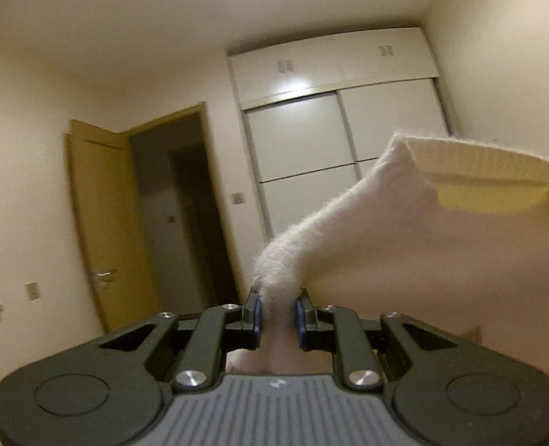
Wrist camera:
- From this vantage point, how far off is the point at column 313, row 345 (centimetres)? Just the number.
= 10
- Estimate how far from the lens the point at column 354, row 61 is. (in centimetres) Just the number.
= 222
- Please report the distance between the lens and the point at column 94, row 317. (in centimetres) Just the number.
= 175
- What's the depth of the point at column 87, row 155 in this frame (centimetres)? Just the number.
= 196
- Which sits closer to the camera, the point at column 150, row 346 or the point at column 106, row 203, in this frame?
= point at column 150, row 346
